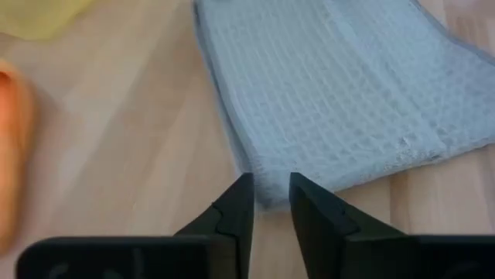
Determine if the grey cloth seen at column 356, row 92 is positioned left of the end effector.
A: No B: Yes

A

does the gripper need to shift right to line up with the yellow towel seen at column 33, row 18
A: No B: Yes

A

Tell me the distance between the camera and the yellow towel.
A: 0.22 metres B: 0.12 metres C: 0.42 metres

A

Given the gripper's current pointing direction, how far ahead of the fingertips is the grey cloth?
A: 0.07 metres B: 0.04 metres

A

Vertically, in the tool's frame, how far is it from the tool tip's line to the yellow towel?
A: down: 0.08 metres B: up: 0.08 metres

B

